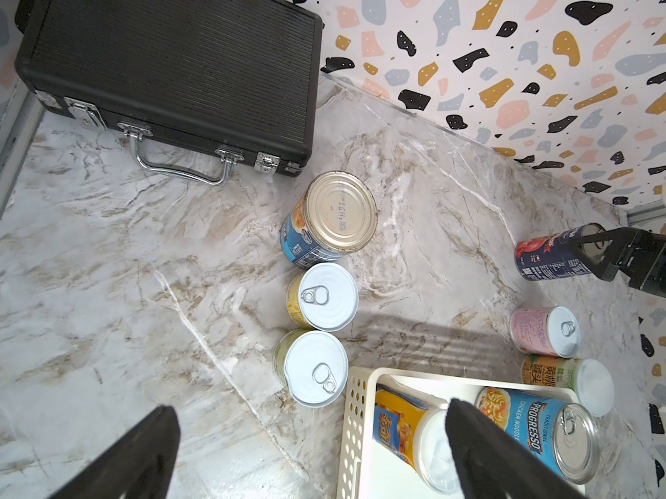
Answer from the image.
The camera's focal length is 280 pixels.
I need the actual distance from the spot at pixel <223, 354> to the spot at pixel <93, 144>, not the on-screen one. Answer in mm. The distance from the spot at pixel <223, 354> to the spot at pixel <93, 144> is 276 mm.
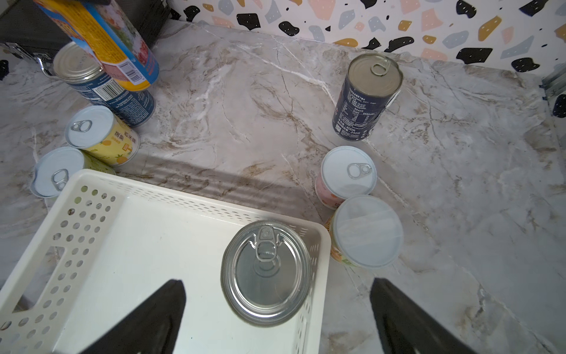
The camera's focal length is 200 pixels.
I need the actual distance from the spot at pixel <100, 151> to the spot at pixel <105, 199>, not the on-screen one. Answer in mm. The distance from the spot at pixel <100, 151> to the spot at pixel <105, 199> is 75 mm.
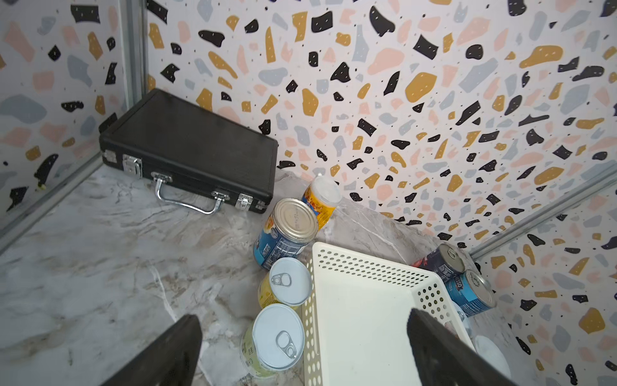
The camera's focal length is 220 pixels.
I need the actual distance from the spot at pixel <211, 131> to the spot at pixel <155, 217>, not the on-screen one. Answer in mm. The distance from the spot at pixel <211, 131> to the spot at pixel <155, 217> is 205 mm.
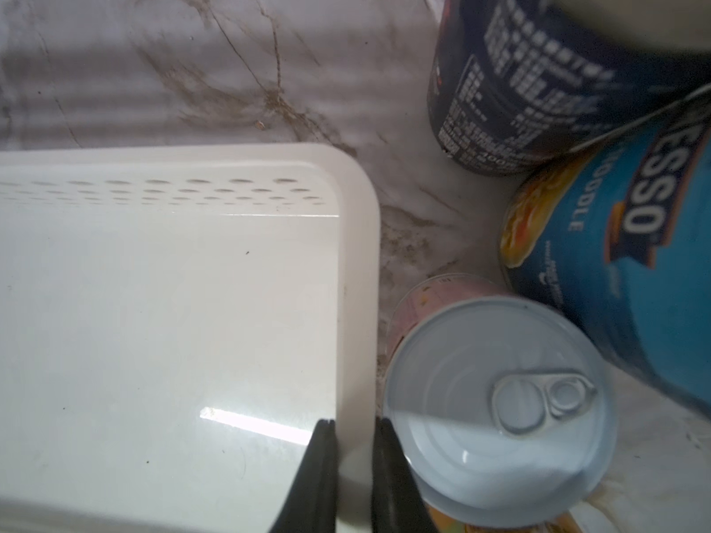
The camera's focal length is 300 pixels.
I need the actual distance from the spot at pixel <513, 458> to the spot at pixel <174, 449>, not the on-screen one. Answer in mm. The distance from the spot at pixel <513, 458> to the spot at pixel <174, 449> is 189 mm.
